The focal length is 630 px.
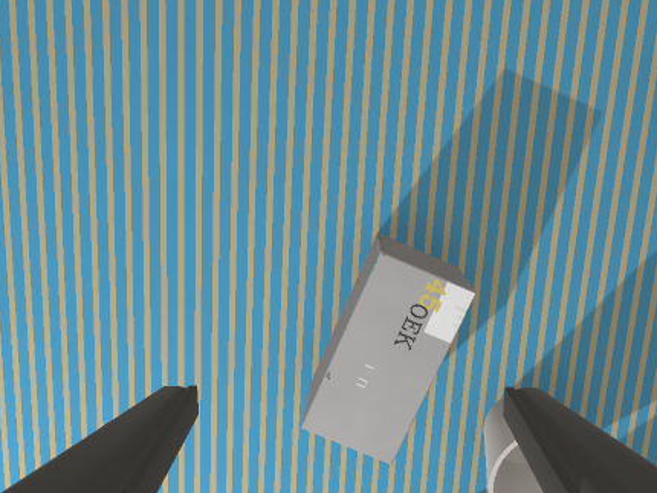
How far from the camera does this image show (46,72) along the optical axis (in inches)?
16.65

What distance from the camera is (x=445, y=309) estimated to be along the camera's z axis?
14.21 inches

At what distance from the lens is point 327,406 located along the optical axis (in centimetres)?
37.5

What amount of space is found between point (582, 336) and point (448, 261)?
10.9cm

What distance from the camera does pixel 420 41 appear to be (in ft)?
1.336

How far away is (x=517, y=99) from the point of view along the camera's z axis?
41.0 cm

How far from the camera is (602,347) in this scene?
0.435 meters

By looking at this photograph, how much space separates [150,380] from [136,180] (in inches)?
5.68

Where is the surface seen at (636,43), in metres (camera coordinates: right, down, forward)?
(0.194, -0.128, 0.401)

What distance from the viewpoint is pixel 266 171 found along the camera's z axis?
426 mm

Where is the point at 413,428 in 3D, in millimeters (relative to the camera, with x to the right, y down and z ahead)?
(62, 133, 452)

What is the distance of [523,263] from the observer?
428mm
